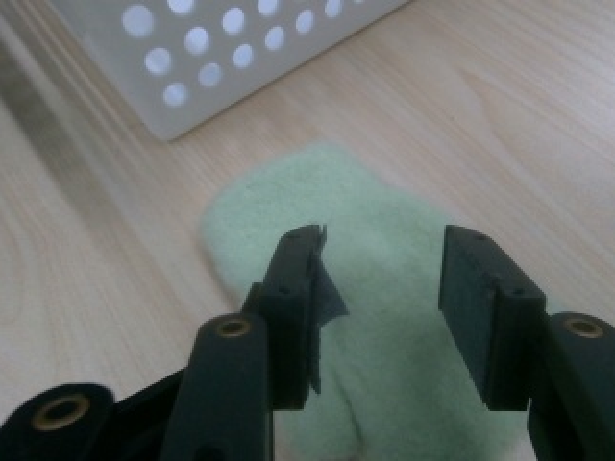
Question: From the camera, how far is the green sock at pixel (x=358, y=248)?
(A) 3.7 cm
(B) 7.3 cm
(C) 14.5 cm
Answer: (C)

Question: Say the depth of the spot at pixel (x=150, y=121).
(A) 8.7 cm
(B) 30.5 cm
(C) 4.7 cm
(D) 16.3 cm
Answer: (D)

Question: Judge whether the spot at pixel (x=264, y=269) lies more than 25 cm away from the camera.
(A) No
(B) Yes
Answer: (A)

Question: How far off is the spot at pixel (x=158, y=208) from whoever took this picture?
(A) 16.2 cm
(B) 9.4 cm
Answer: (A)

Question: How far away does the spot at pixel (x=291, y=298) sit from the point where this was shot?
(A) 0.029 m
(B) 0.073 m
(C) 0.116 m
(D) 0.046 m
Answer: (B)

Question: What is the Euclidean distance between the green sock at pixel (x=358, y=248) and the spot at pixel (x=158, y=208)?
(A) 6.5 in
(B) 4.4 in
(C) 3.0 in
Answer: (C)

